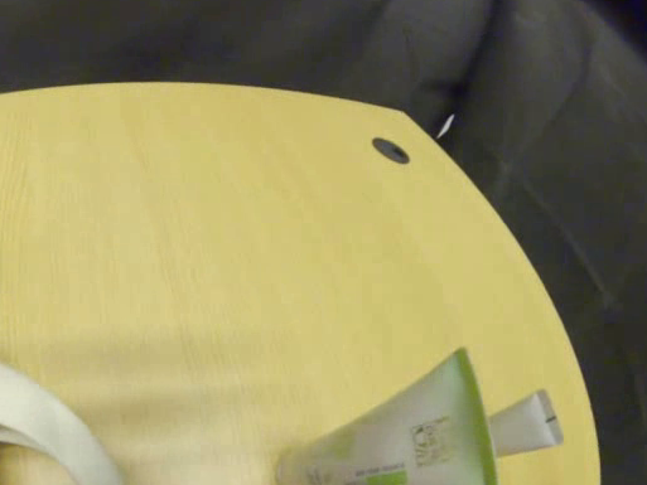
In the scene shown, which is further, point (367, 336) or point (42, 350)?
point (367, 336)

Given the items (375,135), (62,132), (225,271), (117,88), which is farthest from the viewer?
(375,135)

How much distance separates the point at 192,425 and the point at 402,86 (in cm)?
96.0

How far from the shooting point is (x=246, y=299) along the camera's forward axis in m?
0.31

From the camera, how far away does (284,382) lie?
0.892 ft

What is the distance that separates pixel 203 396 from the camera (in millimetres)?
238

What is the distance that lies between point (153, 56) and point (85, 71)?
5.11 inches

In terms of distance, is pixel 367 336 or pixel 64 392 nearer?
pixel 64 392

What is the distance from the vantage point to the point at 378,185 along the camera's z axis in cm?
53.1

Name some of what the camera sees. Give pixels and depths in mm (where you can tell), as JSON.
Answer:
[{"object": "smaller white tube", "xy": [524, 422]}, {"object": "green-and-white tube", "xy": [404, 446]}, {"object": "wooden table", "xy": [164, 239], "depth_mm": 320}]

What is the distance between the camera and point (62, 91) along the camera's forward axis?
1.495 feet

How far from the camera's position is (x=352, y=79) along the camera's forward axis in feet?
2.86

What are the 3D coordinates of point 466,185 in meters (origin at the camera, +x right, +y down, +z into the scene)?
(0.262, -0.120, 0.682)

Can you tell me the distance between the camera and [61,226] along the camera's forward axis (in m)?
0.29

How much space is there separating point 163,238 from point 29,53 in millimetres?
560

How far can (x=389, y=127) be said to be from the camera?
704 millimetres

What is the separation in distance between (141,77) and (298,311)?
0.62m

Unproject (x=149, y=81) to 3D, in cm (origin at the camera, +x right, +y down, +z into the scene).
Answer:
(-28.8, -36.7, 67.7)
